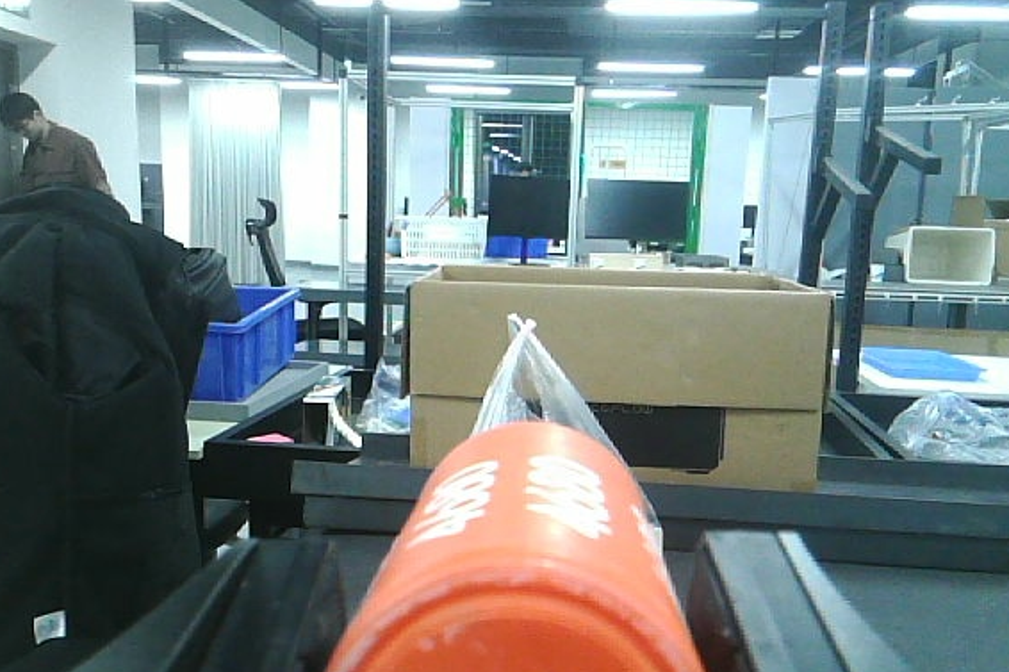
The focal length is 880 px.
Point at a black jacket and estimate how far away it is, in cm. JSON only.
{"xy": [77, 311], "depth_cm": 103.7}
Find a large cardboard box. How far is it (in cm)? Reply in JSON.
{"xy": [697, 368], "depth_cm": 94.8}
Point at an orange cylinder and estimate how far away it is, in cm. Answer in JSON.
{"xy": [516, 665], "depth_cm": 8.1}
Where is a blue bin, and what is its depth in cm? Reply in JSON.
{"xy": [246, 353], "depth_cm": 156.5}
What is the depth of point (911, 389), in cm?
191.9
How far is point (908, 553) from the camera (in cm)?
93.4
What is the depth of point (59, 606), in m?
0.986
